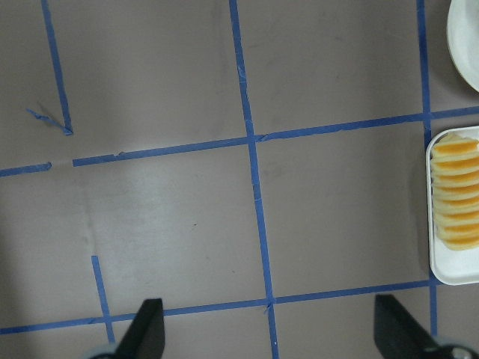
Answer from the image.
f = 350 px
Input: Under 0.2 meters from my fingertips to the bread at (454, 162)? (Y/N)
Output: N
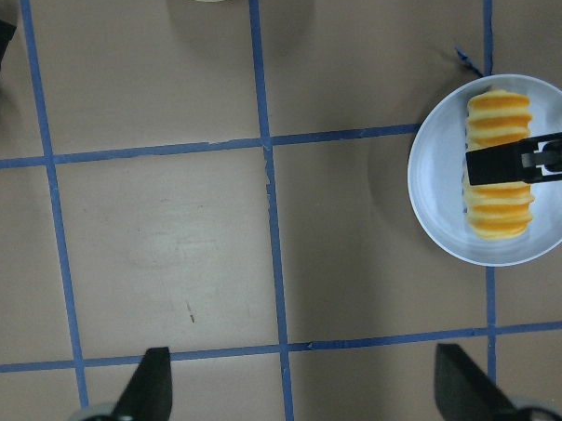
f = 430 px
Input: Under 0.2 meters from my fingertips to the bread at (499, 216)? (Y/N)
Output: N
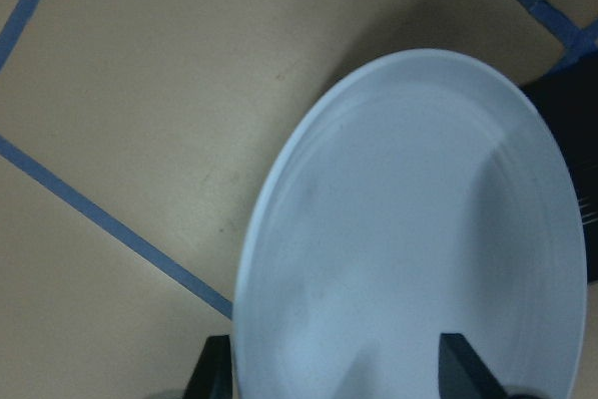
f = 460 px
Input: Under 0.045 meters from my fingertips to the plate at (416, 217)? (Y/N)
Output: N
